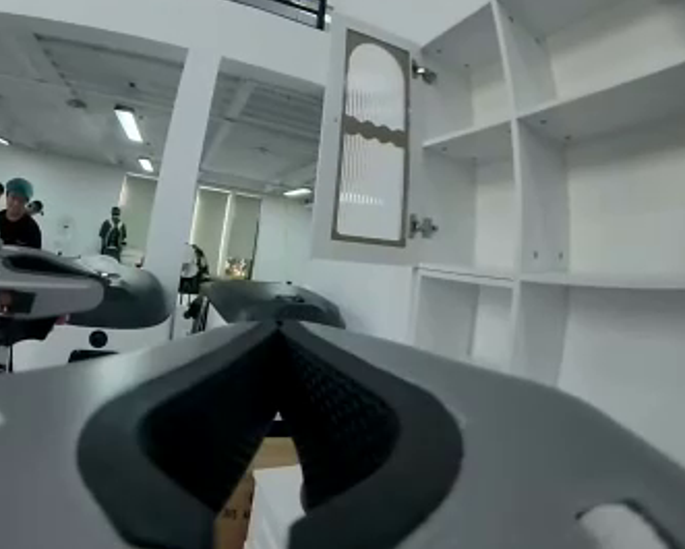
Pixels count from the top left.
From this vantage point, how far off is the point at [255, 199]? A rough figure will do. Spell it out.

Eighteen feet.

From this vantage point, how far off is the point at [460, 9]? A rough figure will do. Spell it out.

Three feet.

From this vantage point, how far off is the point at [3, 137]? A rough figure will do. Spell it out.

Ten feet.

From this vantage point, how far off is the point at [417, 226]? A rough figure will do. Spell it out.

Three feet.

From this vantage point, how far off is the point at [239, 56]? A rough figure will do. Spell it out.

Five feet.

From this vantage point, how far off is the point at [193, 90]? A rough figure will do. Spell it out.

Five feet.

